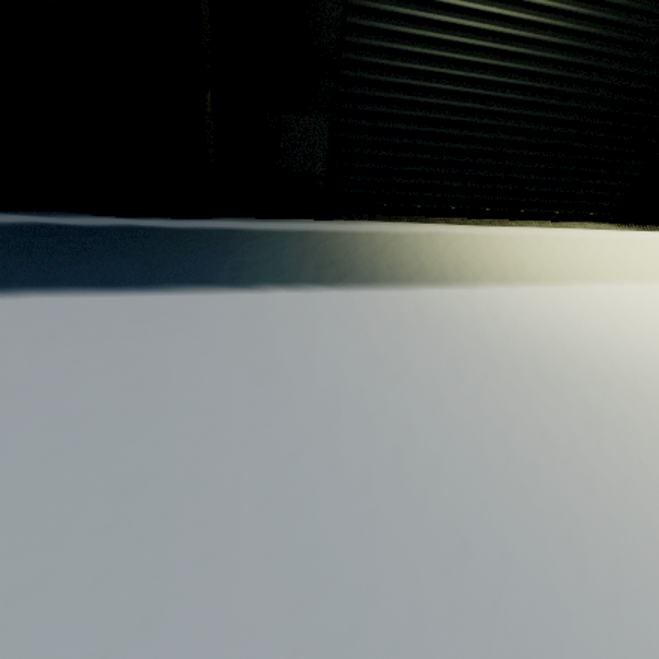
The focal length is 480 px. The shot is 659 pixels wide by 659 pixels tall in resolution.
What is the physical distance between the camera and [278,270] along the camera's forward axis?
3.85 m

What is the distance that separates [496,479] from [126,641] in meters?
1.73

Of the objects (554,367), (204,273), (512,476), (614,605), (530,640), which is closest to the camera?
(530,640)

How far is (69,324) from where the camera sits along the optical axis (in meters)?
3.03

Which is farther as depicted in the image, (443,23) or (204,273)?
(443,23)

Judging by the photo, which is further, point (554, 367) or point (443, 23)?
point (443, 23)

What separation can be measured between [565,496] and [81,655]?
2.16m

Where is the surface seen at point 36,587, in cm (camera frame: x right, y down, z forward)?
(-105, 94, 184)

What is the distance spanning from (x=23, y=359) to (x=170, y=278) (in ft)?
3.57

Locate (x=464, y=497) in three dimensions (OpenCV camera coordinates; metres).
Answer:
(0.67, 0.83, 2.30)

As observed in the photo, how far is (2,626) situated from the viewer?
5.66 feet

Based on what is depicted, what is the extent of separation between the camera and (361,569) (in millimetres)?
1967

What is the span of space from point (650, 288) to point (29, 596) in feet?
16.9

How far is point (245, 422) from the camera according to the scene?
2.55 meters

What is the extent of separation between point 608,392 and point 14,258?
13.7ft

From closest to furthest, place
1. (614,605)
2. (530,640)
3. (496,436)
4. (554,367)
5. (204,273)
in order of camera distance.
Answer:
(530,640), (614,605), (496,436), (554,367), (204,273)

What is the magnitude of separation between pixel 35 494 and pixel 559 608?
2238 millimetres

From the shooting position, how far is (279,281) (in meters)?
3.71

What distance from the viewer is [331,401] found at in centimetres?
275

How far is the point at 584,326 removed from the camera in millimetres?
3703

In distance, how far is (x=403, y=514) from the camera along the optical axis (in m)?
2.19

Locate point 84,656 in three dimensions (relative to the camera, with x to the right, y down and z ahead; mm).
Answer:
(-799, 1086, 1661)
